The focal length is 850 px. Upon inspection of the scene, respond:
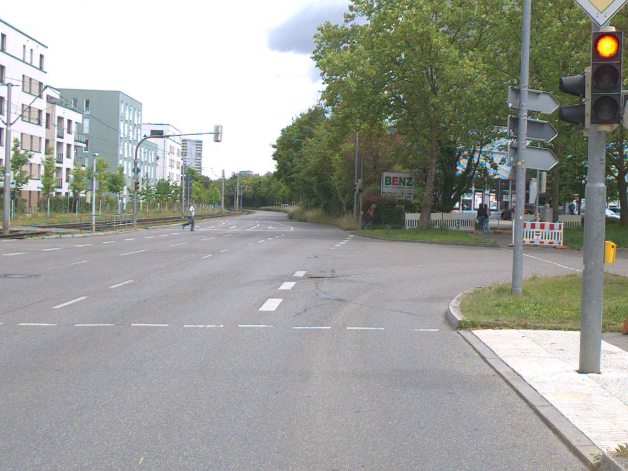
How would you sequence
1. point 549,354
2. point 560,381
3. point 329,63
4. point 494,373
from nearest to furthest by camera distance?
point 560,381 < point 494,373 < point 549,354 < point 329,63

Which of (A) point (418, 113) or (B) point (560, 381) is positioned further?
(A) point (418, 113)

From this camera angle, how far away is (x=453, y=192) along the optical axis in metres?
53.7

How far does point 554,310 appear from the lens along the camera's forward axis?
467 inches

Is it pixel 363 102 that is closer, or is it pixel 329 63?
pixel 329 63

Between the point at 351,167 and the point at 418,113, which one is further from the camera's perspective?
the point at 351,167

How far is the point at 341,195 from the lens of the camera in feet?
206

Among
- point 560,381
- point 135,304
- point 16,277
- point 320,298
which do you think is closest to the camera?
point 560,381

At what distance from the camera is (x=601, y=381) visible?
24.4 ft

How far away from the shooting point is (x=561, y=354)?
8.82m

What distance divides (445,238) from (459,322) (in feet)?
93.0

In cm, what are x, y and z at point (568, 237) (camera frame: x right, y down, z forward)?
(1146, 6, 3755)

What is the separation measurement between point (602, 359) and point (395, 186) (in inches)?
1839

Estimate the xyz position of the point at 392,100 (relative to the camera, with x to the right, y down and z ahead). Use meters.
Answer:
(4.13, -6.83, 44.42)

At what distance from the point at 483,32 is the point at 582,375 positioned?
3890 centimetres

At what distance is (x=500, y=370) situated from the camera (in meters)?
8.20

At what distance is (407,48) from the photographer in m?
49.0

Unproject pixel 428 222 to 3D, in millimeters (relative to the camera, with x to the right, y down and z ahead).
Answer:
(6312, -684, 46226)

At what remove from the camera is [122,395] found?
7.05m

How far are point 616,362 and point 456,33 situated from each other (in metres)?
38.1

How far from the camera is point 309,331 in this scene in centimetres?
1058

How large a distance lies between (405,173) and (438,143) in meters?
2.82

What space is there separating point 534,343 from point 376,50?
34751 millimetres
